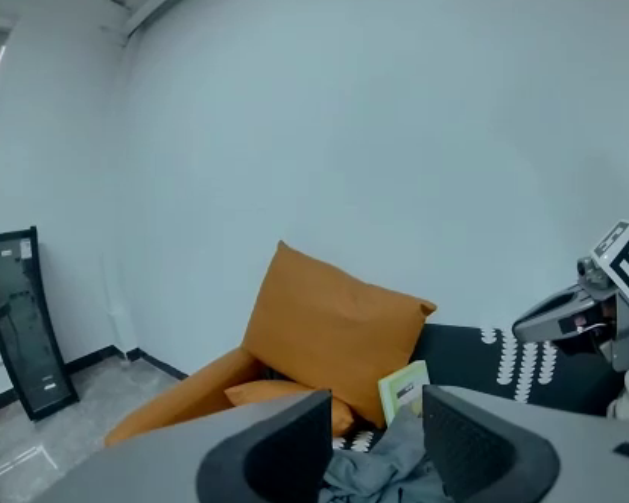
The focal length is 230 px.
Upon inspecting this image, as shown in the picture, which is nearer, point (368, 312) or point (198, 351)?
point (368, 312)

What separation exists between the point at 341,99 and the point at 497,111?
527 millimetres

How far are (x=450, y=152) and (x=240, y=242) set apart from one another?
0.883m

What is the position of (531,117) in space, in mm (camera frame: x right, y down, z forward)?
(628, -435, 452)

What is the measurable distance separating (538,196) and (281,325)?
0.877 meters

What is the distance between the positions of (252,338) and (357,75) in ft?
3.205

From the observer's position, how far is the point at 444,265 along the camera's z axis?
634 millimetres

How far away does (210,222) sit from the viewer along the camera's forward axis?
3.654 ft

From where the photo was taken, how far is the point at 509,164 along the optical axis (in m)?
0.507

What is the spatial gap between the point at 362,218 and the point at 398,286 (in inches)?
10.16

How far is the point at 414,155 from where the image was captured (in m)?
0.647

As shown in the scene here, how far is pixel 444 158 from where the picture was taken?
1.976 ft

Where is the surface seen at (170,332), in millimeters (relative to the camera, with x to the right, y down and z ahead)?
(-999, 524, 1466)

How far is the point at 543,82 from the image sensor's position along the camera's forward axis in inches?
16.15

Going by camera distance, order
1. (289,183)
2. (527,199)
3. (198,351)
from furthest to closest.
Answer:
(198,351) > (289,183) > (527,199)

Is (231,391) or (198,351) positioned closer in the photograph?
(231,391)

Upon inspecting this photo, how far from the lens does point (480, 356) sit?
1.700 ft

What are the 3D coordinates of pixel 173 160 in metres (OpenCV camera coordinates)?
(-0.807, -0.509, 1.226)

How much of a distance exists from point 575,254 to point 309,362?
2.881 ft

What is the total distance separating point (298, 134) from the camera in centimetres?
83.7

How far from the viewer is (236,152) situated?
99.2 cm

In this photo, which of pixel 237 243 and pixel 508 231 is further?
pixel 237 243

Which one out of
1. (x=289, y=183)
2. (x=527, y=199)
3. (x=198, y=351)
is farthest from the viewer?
(x=198, y=351)
